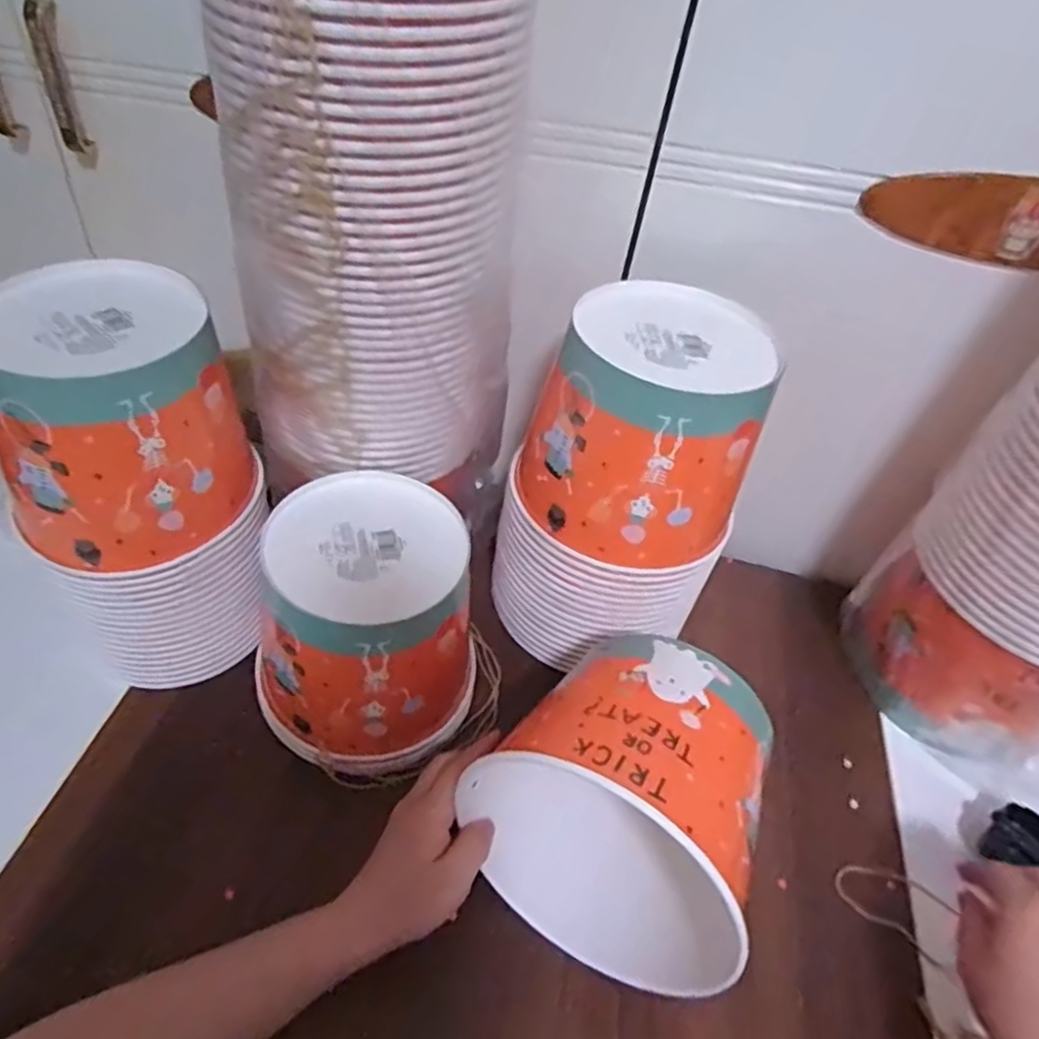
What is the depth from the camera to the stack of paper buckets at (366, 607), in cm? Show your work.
Edges: (364, 470), (364, 780)
True size parallel to the image plane: about 21.2 cm
Size in the image = 780 - 470 = 310 px
Focal length: about 700 px
Depth = focal length * true size / size in the image = 700 * 21.2 / 310 = 47.9 cm
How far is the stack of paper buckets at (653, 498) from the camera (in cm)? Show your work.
Edges: (691, 286), (563, 671)
True size parallel to the image plane: about 29.5 cm
Size in the image = sqrt((691 - 563)^2 + (671 - 286)^2) = 406 px
Depth = focal length * true size / size in the image = 700 * 29.5 / 406 = 50.9 cm
